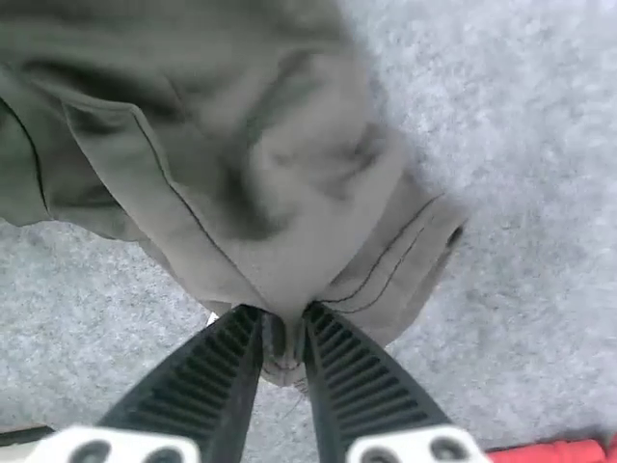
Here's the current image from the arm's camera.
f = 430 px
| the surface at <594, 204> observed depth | 26.1cm |
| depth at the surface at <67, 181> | 20.0cm |
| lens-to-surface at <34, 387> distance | 24.9cm |
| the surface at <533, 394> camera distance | 29.3cm |
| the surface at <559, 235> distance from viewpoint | 26.3cm |
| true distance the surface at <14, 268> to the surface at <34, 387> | 7.1cm |
